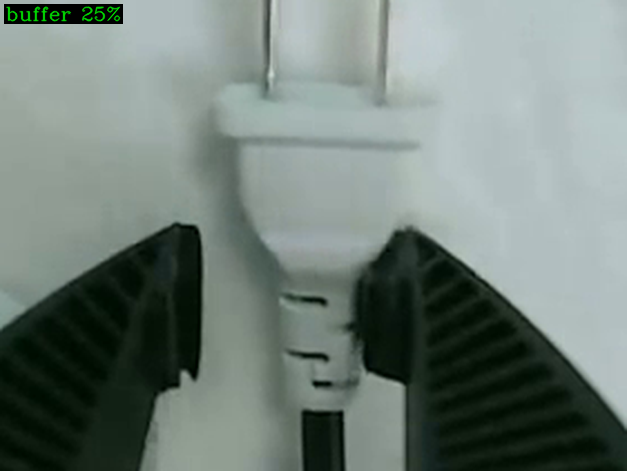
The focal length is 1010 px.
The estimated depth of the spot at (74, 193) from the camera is 5.2 inches.
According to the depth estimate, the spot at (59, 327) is 4.2 inches from the camera.
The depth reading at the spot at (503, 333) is 4.4 inches.
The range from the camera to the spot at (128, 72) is 5.0 inches.
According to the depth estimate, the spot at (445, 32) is 4.9 inches from the camera.
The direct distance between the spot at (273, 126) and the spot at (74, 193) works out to 1.2 inches.
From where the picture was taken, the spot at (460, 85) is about 5.0 inches away.
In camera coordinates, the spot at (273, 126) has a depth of 4.9 inches.
